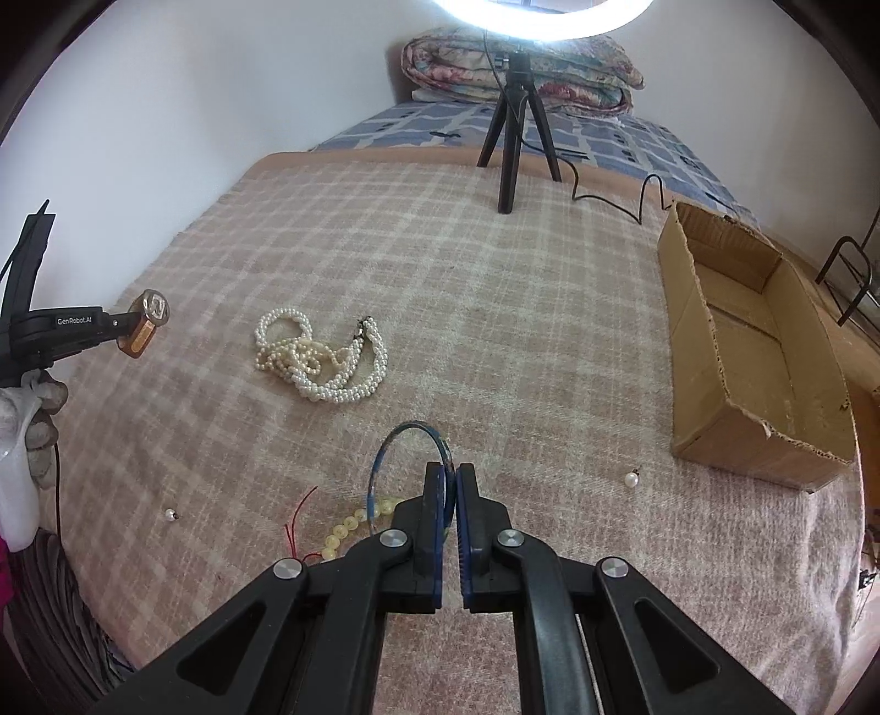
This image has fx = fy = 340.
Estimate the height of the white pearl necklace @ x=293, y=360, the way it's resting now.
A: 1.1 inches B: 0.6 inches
B
